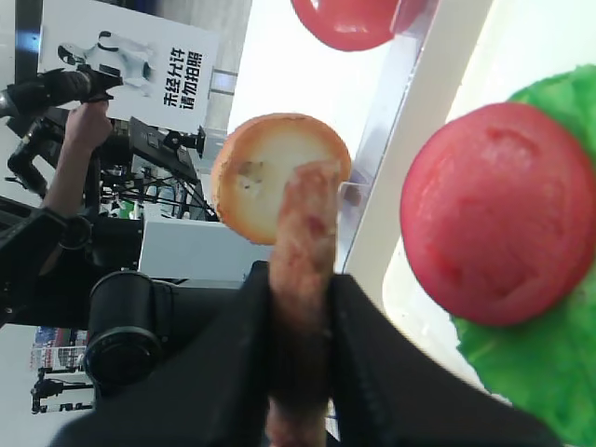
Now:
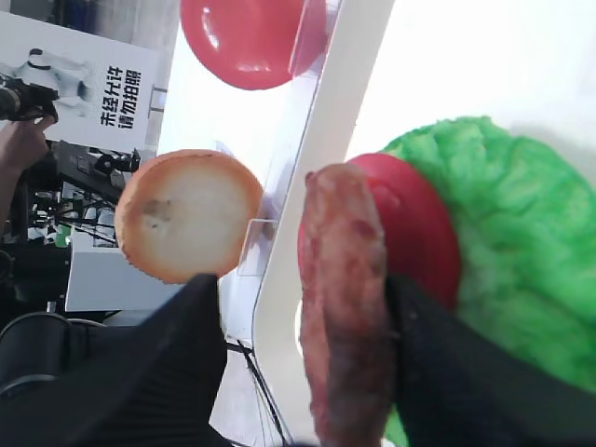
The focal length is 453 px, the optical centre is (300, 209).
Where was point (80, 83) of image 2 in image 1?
[145, 64]
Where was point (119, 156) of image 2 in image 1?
[185, 134]
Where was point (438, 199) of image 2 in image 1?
[577, 148]
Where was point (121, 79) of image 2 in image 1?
[183, 61]
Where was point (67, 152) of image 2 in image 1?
[138, 128]
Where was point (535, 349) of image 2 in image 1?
out of view
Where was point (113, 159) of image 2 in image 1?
[180, 136]
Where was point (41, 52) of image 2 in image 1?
[110, 34]
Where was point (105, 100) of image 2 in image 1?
[168, 81]
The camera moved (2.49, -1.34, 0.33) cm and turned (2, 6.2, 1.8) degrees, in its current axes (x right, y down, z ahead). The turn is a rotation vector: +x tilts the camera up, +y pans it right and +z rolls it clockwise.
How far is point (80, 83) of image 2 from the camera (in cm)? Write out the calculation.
Same point in image 1: (145, 64)
Lens distortion: small
Corrected for the turn = (145, 64) rotated by (-2, -6.2, -1.8) degrees = (85, 81)
Disparity in x = 85 - 80 = 5 px, too small to triangulate
Estimated depth ≈ 270.7 cm
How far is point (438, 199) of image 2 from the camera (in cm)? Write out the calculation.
Same point in image 1: (577, 148)
Lens distortion: small
Corrected for the turn = (577, 148) rotated by (-2, -6.2, -1.8) degrees = (511, 160)
Disparity in x = 511 - 438 = 73 px
Pixels from centre = 511 - 300 = 211 px
Depth = (focal length × move right - pixels from centre × move ahead) / disparity = (453 × 2.49 - 211 × 0.33) / 73 = (1127.97 - 69.63) / 73 = 1058.34 / 73 = 14.5 cm
